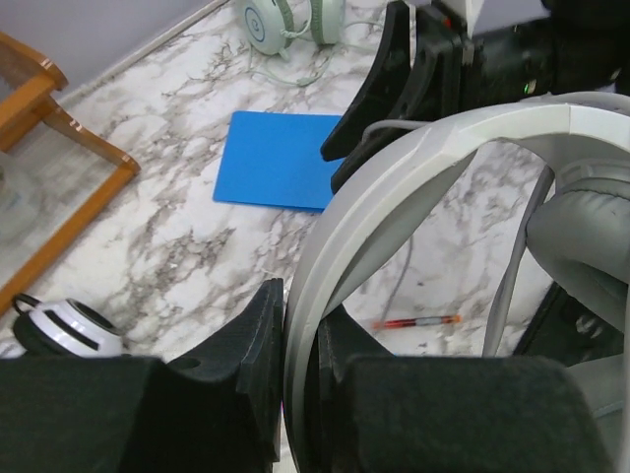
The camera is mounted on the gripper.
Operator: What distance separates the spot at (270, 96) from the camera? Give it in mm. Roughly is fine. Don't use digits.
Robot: six hundred sixteen millimetres
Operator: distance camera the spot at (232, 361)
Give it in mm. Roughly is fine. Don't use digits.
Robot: seventy-three millimetres
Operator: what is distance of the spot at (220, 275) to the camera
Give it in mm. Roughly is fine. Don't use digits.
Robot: four hundred ninety-four millimetres
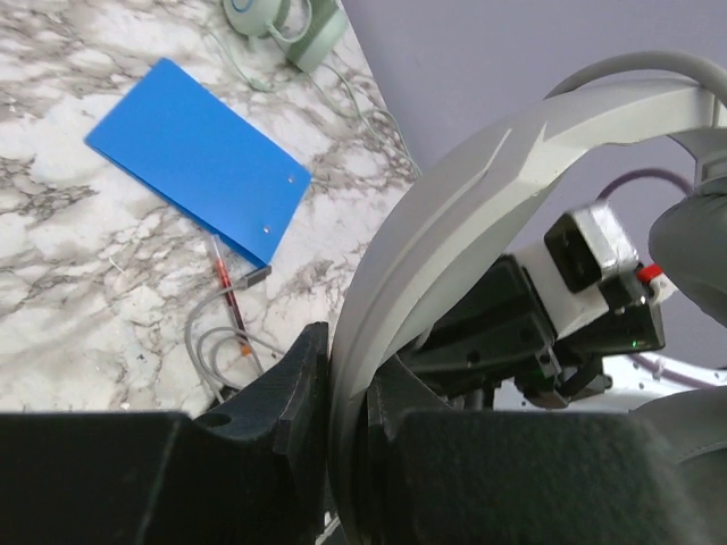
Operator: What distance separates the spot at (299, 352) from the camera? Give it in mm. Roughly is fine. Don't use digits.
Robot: one hundred eleven millimetres
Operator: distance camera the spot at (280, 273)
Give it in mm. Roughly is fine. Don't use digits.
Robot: five hundred seventy-six millimetres
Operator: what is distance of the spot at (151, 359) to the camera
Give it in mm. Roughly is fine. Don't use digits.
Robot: four hundred forty millimetres
